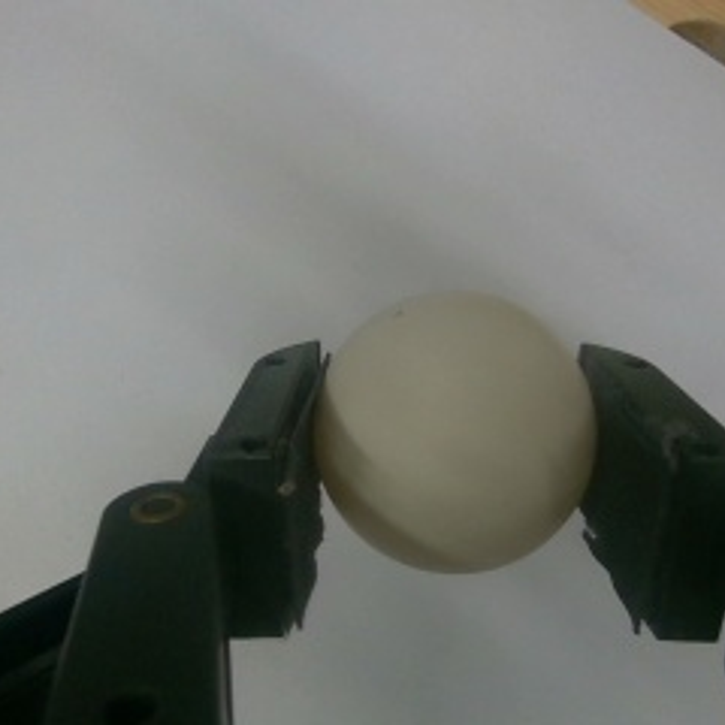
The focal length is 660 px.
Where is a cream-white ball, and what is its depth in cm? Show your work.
Pixel: (454, 433)
Endpoints: (456, 294), (456, 572)
Size in pixels = 572 − 294 = 278 px
True size ≈ 3.8 cm
Distance = focal length × true size / size in pixels = 660 × 3.8 / 278 = 9.0 cm
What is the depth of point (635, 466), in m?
0.08
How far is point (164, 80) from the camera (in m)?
0.23
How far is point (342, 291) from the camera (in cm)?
21.4
